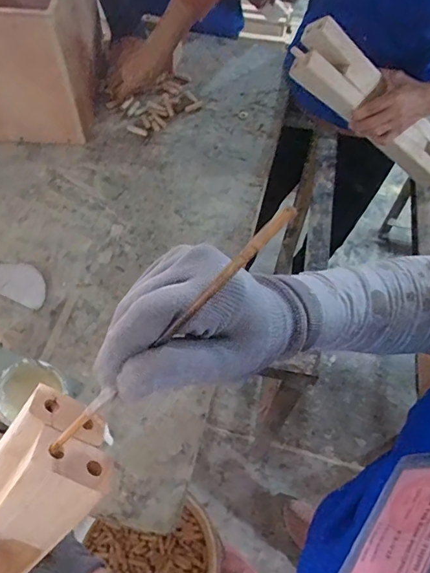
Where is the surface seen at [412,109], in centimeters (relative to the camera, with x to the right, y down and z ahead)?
(33.5, -29.9, 77.5)

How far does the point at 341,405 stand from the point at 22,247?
1.081 metres

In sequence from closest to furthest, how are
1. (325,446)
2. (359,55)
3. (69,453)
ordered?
(69,453), (359,55), (325,446)

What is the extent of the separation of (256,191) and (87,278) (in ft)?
1.073

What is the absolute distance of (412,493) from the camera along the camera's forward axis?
0.253 metres

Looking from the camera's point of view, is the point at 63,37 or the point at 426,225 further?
the point at 426,225

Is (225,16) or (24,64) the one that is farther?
(225,16)

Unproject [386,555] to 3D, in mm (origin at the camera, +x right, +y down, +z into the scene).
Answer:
(89, 139, 231)

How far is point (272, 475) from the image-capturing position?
1.318 metres

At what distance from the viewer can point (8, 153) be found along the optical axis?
0.844 metres

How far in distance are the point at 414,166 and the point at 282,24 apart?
132.4 cm

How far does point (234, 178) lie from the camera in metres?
0.831

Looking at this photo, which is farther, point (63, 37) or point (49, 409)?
point (63, 37)

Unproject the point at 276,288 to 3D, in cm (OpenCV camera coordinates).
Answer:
(3.7, 0.1, 27.5)

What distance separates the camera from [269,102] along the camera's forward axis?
951 mm

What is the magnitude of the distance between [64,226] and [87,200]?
0.210 feet

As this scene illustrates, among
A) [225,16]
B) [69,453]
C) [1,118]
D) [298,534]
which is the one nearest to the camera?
[69,453]

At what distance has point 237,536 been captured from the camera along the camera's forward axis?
1225mm

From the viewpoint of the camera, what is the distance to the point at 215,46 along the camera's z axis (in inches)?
39.65

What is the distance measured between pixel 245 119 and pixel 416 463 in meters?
0.779

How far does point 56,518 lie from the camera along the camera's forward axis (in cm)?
25.4

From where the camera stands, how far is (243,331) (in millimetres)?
226

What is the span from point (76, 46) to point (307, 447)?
47.15 inches
